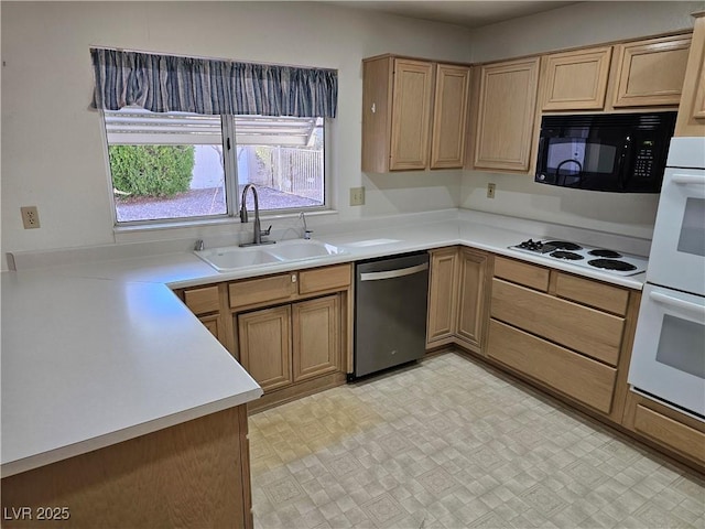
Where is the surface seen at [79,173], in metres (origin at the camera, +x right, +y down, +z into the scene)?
(-1.40, -0.47, 2.38)

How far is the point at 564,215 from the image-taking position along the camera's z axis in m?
3.14

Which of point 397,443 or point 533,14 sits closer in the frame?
point 397,443

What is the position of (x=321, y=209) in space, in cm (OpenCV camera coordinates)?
(-22, -38, 326)

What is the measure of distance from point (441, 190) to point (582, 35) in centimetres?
140

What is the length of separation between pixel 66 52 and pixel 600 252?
3075mm

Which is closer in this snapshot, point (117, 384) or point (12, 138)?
point (117, 384)

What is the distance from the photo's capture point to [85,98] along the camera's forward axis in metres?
2.32

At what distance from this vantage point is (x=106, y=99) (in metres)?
2.36

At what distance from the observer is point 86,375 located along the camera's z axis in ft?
4.23

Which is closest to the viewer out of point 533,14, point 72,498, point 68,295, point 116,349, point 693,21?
point 72,498

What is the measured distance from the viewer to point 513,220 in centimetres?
344

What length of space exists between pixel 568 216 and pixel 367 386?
5.76ft

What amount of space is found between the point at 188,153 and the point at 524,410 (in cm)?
248

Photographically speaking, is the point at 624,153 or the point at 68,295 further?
the point at 624,153

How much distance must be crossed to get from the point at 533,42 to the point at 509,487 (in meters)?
2.78

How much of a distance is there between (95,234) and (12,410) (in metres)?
1.56

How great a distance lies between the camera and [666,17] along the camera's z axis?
2479 millimetres

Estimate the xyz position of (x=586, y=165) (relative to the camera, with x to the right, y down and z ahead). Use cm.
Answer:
(130, -55, 258)

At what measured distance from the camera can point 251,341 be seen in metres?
2.51

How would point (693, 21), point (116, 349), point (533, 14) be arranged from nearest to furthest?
1. point (116, 349)
2. point (693, 21)
3. point (533, 14)

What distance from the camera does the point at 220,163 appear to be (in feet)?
9.41

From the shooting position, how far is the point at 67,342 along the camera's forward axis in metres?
1.49
